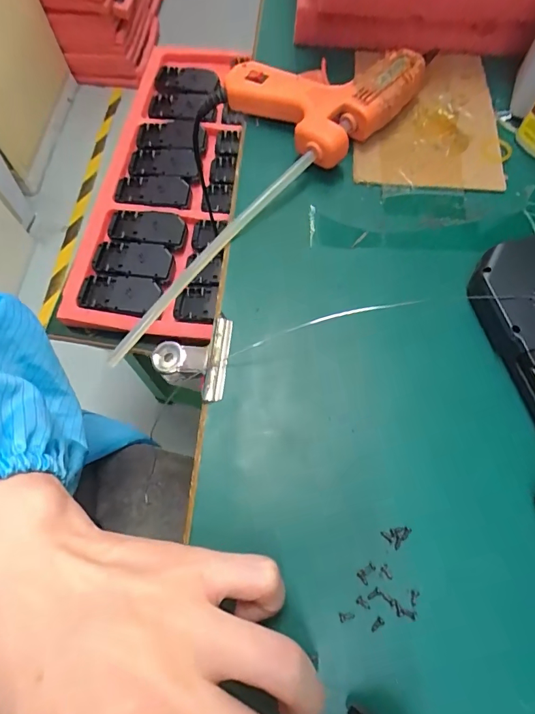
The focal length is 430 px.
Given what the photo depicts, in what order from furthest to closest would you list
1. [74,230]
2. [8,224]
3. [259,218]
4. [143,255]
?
[74,230] > [8,224] > [143,255] > [259,218]

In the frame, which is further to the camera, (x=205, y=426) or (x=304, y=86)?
(x=304, y=86)

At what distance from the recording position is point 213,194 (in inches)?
25.95

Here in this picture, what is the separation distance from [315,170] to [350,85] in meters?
0.07

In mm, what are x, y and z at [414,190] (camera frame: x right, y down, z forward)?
(101, -115, 295)

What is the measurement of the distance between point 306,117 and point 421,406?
20.4 cm

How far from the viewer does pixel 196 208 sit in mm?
657

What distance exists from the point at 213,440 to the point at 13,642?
114mm

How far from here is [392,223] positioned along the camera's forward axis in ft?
0.91

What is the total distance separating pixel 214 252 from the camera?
27.5cm

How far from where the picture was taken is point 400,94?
294 mm

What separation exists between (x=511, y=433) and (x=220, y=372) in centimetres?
15.9

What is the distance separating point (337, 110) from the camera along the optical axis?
28.6cm

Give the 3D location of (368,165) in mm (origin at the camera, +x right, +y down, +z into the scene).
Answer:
(71, -134, 299)

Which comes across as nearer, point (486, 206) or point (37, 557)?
point (37, 557)

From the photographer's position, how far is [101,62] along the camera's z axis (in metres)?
1.49

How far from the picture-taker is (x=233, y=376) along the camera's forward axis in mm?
238

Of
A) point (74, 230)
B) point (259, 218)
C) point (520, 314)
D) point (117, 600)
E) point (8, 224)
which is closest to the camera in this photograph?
point (117, 600)

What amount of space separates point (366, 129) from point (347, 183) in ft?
0.13

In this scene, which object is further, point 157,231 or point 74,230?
point 74,230

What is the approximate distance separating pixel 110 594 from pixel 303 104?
305mm

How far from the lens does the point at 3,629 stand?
0.16 metres

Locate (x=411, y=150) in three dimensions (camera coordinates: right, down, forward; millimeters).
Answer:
(103, -147, 305)
